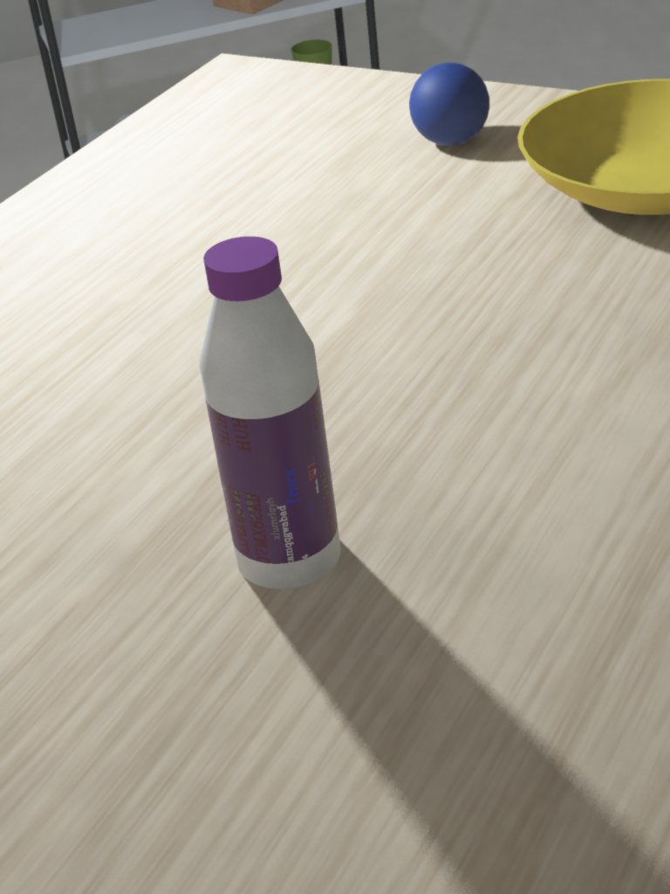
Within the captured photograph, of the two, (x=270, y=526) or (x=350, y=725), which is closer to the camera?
(x=350, y=725)

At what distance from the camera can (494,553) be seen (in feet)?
2.081

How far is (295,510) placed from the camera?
605 mm

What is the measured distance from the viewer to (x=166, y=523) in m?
0.677

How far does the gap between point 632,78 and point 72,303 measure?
255.4cm

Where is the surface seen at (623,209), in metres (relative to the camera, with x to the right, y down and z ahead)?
(0.175, -0.144, 0.852)

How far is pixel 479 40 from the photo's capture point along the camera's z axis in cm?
344.7

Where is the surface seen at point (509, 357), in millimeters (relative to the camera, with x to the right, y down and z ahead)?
(95, -49, 764)

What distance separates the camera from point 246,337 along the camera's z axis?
560 millimetres

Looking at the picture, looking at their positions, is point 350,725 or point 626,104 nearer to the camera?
point 350,725

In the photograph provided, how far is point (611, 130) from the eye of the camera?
3.137 feet

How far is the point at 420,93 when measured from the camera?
964 mm

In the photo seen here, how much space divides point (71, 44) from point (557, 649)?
203.1cm

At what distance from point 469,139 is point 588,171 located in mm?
96

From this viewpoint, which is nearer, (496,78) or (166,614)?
(166,614)

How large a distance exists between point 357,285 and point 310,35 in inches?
114.85

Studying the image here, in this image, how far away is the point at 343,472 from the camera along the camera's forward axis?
69.5 centimetres

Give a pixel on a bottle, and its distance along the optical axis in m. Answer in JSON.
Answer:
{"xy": [267, 420], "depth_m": 0.575}
